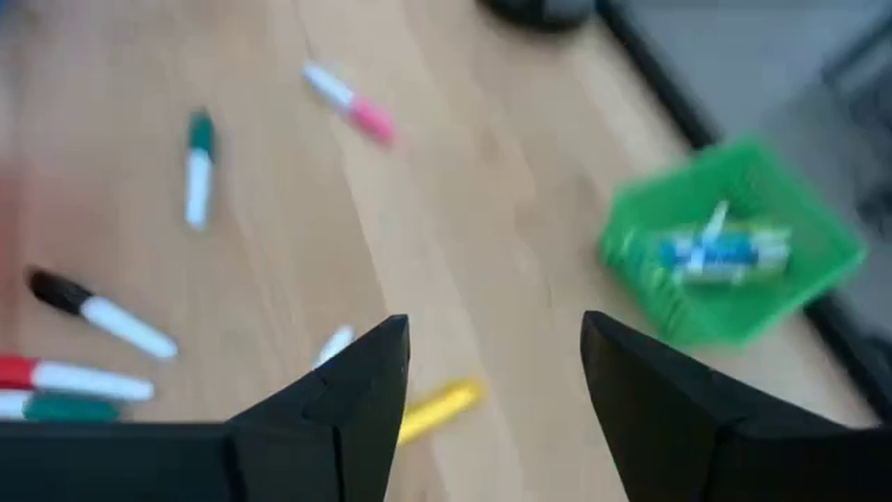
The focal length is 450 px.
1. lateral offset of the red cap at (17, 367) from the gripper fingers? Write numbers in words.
left by twenty-two centimetres
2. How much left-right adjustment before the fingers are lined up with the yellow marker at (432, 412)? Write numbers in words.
left by two centimetres
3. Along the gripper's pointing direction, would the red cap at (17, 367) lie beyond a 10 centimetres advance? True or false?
false
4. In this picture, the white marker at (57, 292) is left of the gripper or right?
left
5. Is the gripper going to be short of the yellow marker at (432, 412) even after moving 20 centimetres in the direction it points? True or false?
false
